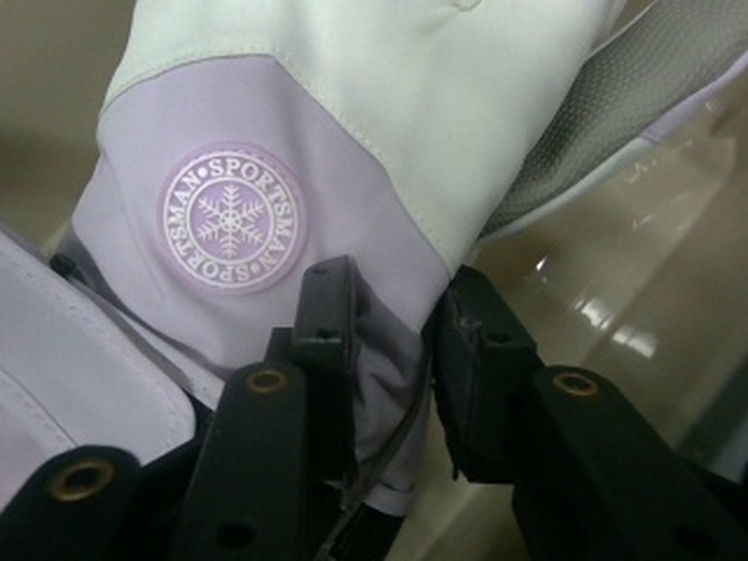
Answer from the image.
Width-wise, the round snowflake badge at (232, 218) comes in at 1.0 inches.
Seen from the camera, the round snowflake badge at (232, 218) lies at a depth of 3.4 inches.
